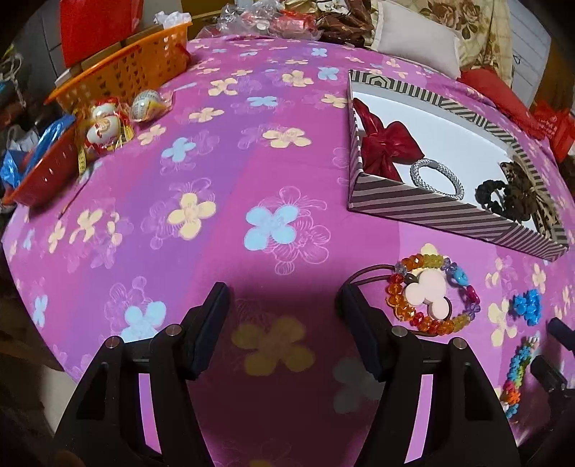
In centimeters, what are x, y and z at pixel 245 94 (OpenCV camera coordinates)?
(-5.2, -19.1, 25.3)

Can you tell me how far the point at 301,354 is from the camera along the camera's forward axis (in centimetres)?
10.7

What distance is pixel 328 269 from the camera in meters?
0.132

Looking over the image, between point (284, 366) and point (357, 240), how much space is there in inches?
3.56

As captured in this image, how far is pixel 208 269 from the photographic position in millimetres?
132

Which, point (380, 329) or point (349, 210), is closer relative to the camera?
point (380, 329)

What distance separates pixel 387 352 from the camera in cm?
6.6

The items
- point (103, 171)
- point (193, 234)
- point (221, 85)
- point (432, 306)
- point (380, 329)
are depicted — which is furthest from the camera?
point (221, 85)

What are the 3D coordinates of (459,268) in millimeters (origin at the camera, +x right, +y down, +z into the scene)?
(126, 24, 122)

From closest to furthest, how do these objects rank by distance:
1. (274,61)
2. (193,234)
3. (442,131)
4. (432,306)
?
(432,306), (193,234), (442,131), (274,61)

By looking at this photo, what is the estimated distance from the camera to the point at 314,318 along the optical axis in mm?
117

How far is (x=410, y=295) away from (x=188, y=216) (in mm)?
160

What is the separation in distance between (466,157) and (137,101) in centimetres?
42.8

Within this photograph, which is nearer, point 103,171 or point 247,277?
point 247,277

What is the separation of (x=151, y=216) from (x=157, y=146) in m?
0.102

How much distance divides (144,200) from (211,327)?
5.38 inches

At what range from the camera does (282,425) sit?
0.086 m

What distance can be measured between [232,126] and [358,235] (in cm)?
17.0

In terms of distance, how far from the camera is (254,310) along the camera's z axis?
0.119 meters

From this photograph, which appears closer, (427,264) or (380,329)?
(380,329)

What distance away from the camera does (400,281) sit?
12.4cm

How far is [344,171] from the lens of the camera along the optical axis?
174mm

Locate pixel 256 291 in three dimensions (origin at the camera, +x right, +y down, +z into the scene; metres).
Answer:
(-0.016, 0.033, 0.125)
